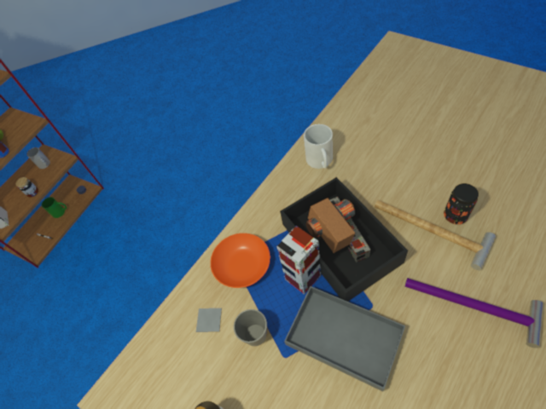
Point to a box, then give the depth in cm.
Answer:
[299,259], 92.6 cm

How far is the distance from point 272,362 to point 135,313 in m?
1.192

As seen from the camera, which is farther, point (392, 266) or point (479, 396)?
point (392, 266)

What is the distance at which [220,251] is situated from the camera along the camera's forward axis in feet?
3.824

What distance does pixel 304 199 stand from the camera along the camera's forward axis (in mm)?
1170

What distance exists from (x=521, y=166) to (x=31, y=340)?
2.197 m

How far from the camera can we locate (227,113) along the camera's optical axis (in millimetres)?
2681

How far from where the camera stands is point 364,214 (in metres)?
1.140

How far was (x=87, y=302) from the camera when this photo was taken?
204.1 centimetres

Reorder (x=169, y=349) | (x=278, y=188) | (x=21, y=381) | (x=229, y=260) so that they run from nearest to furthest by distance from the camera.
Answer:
(x=169, y=349)
(x=229, y=260)
(x=278, y=188)
(x=21, y=381)

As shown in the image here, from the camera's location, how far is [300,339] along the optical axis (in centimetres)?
101.8

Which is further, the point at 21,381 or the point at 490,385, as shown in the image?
the point at 21,381

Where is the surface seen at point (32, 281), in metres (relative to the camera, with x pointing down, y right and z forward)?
(0.409, -1.272, 2.151)

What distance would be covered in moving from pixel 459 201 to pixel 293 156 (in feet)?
1.760

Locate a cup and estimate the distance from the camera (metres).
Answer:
(251,327), 1.052 metres

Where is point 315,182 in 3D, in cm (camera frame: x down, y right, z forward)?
(-6.9, 13.4, 129.0)

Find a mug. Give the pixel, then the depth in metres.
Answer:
(318, 151), 1.250 metres

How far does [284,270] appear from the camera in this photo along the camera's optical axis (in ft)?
3.467

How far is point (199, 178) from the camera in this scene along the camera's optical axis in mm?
2401

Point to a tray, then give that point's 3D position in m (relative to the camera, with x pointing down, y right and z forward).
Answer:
[345, 337], at (0.331, 0.181, 1.006)

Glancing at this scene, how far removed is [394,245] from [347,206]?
16.1 cm
